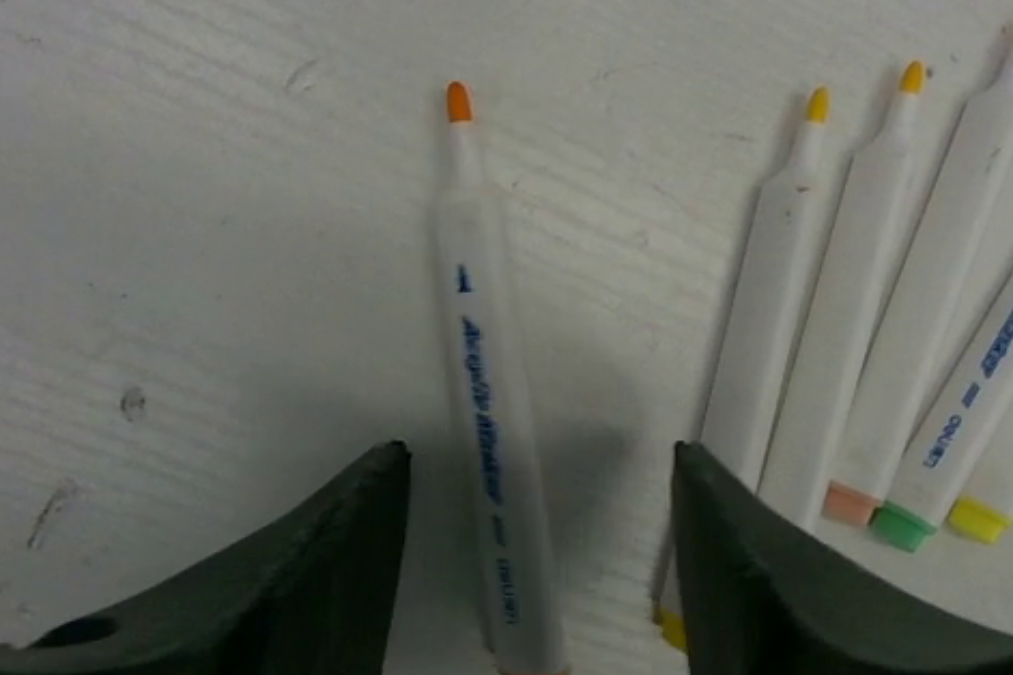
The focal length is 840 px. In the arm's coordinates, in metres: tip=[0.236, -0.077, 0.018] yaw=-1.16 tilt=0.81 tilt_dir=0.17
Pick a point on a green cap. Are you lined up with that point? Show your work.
Green cap: at (895, 525)
Going straight down, the gripper lands at: (540, 454)
Offset right in the picture ≈ 0.074 m
Offset up in the picture ≈ -0.018 m
Picture right, in the arm's axes = (cos(yaw), sin(yaw)) = (cos(-1.16), sin(-1.16)) = (0.399, -0.917)
Picture up, in the arm's axes = (-sin(yaw), cos(yaw)) = (0.917, 0.399)
Move = offset right × picture right + offset up × picture up = 0.074 × (0.399, -0.917) + (-0.018) × (0.917, 0.399) = (0.013, -0.075) m
New position = tip + move = (0.236, -0.077) + (0.013, -0.075) = (0.249, -0.152) m
Length of the move = √(0.013² + (-0.075)²) = 0.076 m
Lined up (within 0.02 m)? 0.076 ≥ 0.02, so no
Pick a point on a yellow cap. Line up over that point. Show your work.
Yellow cap: at (973, 519)
Going straight down, the gripper lands at: (540, 454)
Offset right in the picture ≈ 0.094 m
Offset up in the picture ≈ -0.018 m
Picture right, in the arm's axes = (cos(yaw), sin(yaw)) = (cos(-1.16), sin(-1.16)) = (0.399, -0.917)
Picture up, in the arm's axes = (-sin(yaw), cos(yaw)) = (0.917, 0.399)
Move = offset right × picture right + offset up × picture up = 0.094 × (0.399, -0.917) + (-0.018) × (0.917, 0.399) = (0.021, -0.093) m
New position = tip + move = (0.236, -0.077) + (0.021, -0.093) = (0.257, -0.170) m
Length of the move = √(0.021² + (-0.093)²) = 0.095 m
Already lined up (within 0.02 m)? 0.095 ≥ 0.02, so no
